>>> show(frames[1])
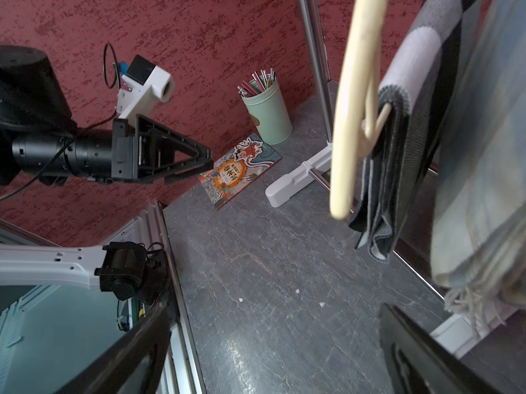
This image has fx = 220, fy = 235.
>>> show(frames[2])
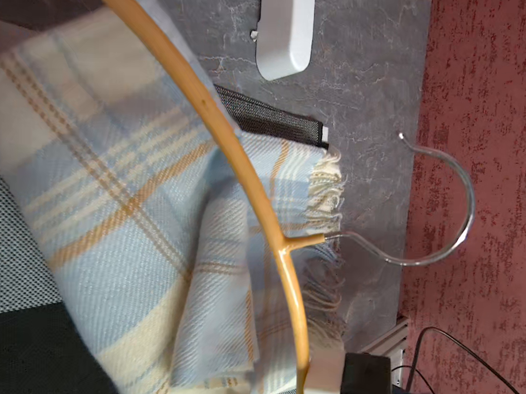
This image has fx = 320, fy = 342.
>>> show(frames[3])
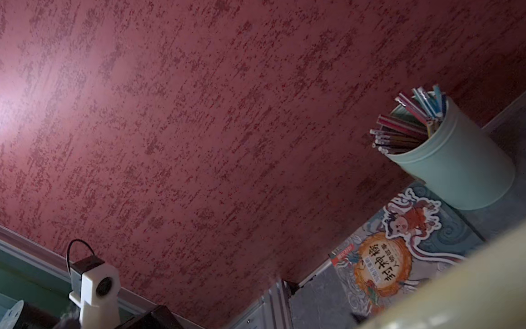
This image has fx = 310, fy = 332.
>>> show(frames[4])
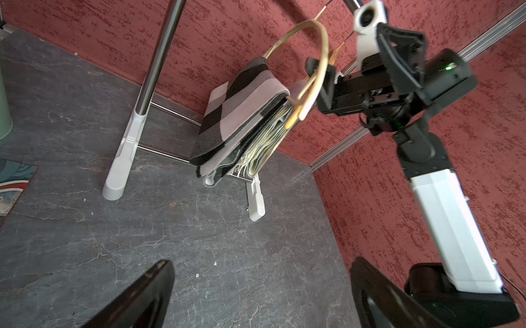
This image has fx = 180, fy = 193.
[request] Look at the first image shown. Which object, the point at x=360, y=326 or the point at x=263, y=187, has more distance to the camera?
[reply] point at x=263, y=187
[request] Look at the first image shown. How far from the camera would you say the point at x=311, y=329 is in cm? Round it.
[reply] 36
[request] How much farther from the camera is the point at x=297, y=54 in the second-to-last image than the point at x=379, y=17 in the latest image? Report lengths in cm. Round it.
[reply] 30
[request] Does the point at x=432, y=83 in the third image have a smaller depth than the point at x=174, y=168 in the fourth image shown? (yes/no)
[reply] no
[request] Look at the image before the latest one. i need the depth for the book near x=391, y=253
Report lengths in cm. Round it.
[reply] 60
